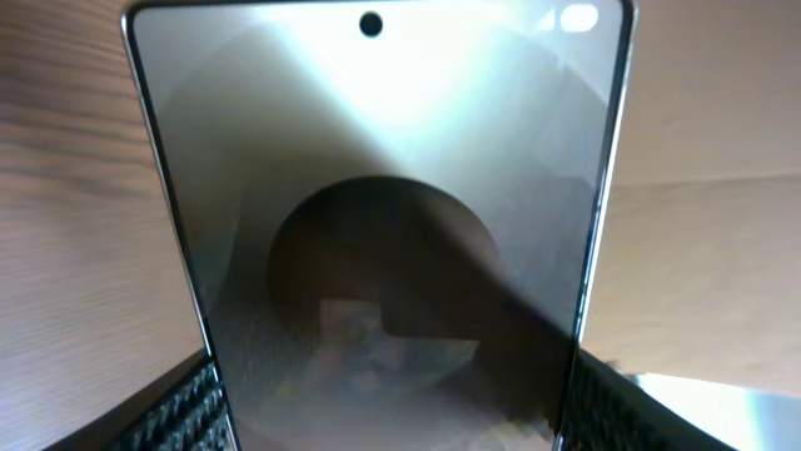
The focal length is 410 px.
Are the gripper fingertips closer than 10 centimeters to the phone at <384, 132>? yes
